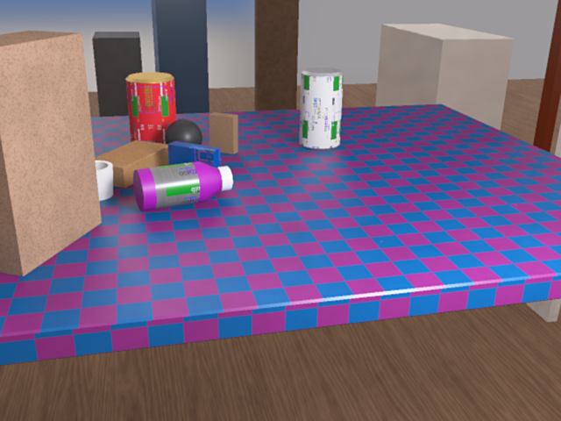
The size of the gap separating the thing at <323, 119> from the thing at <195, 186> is 233 mm.
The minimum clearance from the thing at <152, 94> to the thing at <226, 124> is 65 mm.
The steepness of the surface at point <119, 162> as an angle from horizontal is 1 deg.
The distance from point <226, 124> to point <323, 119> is 151 mm.
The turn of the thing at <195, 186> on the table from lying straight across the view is 26 deg.
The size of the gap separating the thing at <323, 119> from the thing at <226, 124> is 104 mm.
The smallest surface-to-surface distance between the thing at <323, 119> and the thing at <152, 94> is 200 mm.
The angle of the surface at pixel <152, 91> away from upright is 0 deg.
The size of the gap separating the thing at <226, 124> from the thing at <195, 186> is 171 mm.
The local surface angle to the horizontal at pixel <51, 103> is 90 deg.
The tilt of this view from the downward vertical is 68 deg.
